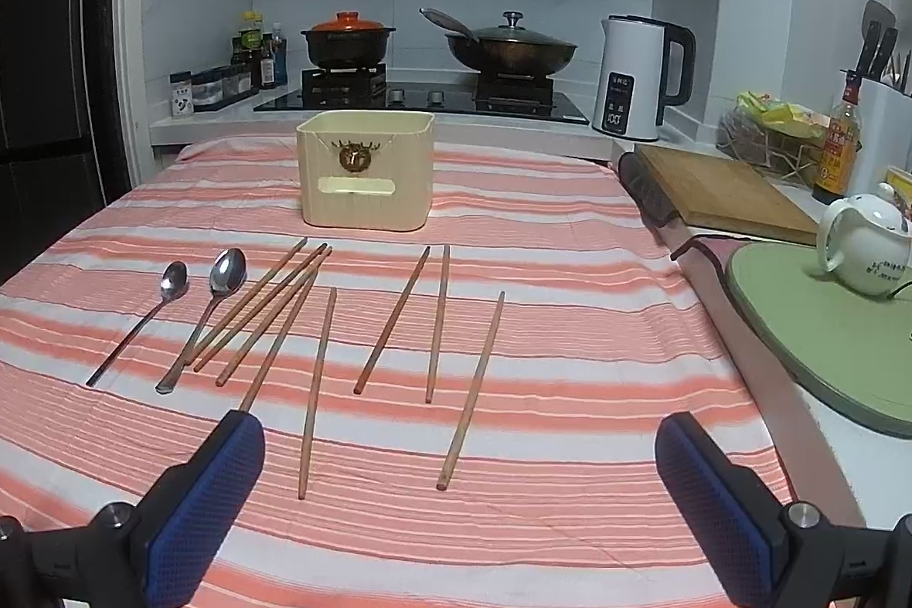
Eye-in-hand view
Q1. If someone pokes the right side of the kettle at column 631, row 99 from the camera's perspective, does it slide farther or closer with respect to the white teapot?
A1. Farther

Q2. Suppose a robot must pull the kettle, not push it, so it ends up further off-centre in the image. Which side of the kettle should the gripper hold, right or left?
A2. Right

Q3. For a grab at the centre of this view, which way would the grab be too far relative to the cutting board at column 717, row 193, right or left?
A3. Left

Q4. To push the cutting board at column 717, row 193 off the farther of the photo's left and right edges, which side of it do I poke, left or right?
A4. Right

